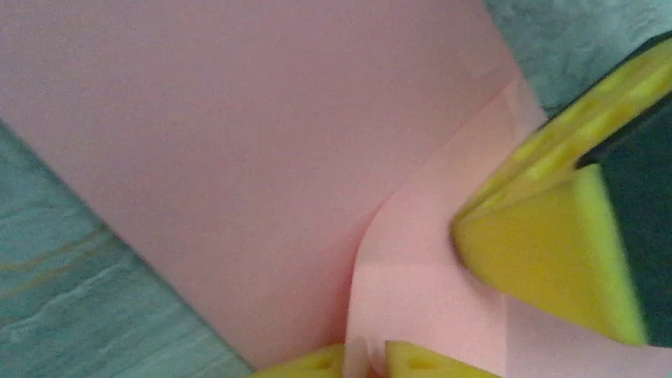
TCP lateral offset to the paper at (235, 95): left: 0.025 m
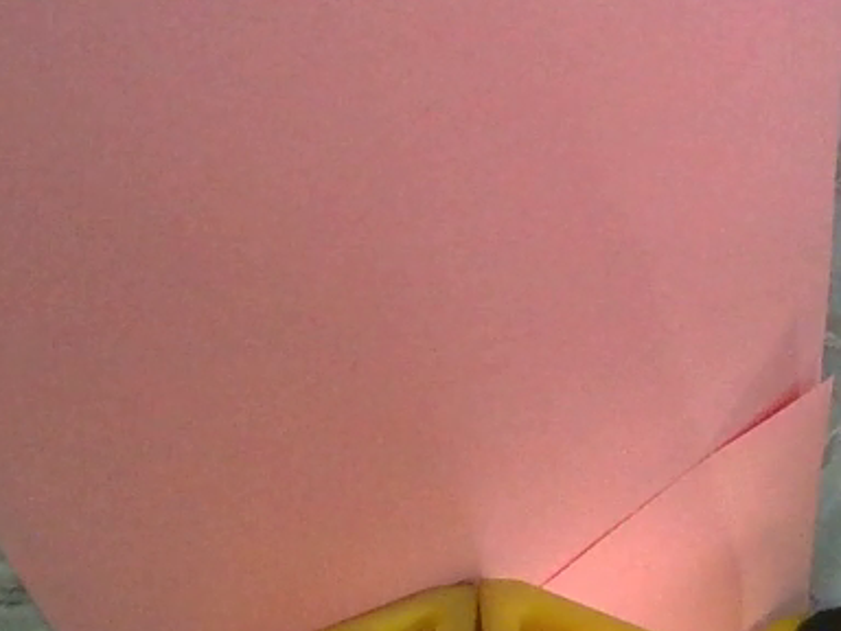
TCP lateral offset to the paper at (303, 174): left: 0.013 m
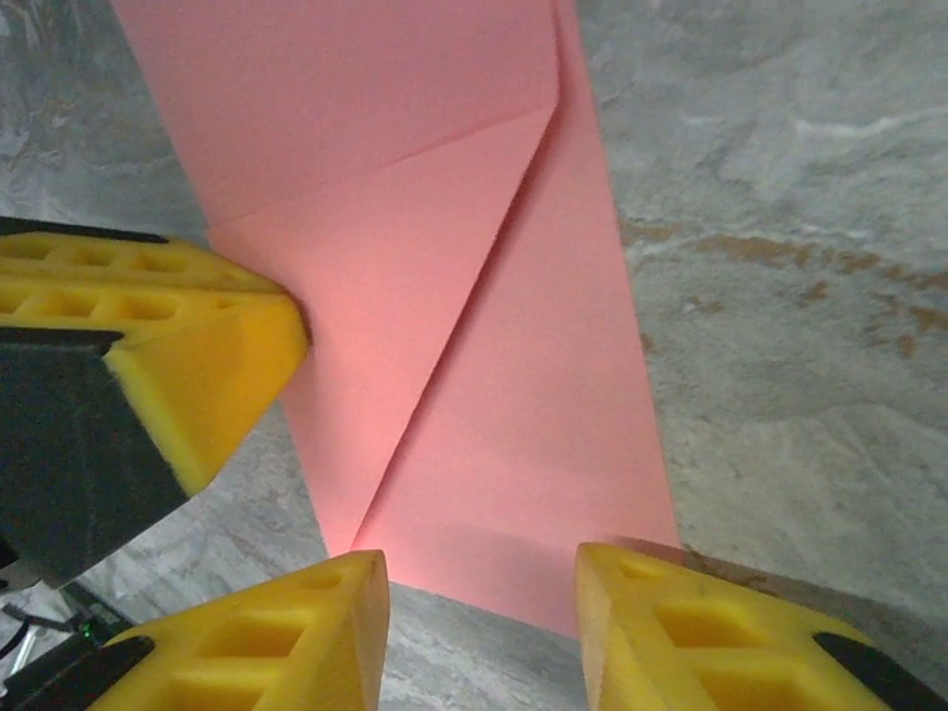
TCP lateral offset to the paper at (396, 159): left: 0.014 m
